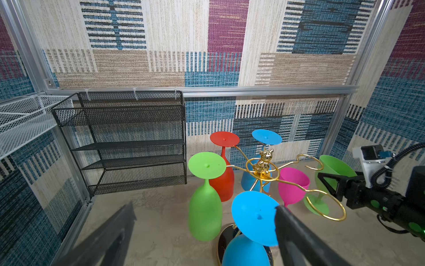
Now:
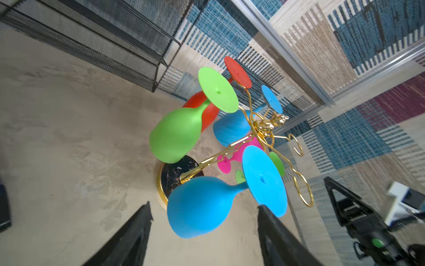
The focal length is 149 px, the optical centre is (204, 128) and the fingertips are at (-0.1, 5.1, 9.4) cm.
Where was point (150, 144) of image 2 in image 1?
[190, 230]
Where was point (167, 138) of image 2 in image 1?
[196, 218]
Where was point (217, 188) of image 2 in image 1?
[243, 246]
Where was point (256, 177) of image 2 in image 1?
[251, 218]
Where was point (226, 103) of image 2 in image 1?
[215, 170]
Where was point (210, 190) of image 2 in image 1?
[239, 251]
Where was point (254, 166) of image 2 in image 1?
[245, 211]
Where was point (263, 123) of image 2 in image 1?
[259, 164]
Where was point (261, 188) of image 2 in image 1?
[257, 226]
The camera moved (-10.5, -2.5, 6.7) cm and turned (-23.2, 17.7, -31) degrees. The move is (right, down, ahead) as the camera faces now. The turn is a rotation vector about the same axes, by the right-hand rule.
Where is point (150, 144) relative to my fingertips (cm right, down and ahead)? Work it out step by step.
Match in image 1: (190, 230)
Lens distortion: small, but non-square pixels can throw off triangulation
Estimated depth ≈ 28.3 cm
Right of the camera ≈ -10.1 cm
Down from the camera ≈ 2.8 cm
Offset = (right, down, depth) - fingertips = (-10.1, 2.8, 28.3) - (-0.1, 5.1, 9.4) = (-10.0, -2.3, 18.9) cm
Would the fingertips close on that exact spot? no
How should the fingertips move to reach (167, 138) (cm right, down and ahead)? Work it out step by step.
Match in image 1: (196, 218)
Lens distortion: small, but non-square pixels can throw off triangulation
Estimated depth ≈ 25.8 cm
Right of the camera = (x - centre x) × depth / focal length = (167 - 204) × 25.8 / 149 = -6.4 cm
Down from the camera = (y - centre y) × depth / focal length = (138 - 128) × 25.8 / 149 = 1.7 cm
Offset = (right, down, depth) - fingertips = (-6.4, 1.7, 25.8) - (-0.1, 5.1, 9.4) = (-6.3, -3.4, 16.4) cm
Would the fingertips close on that exact spot? no
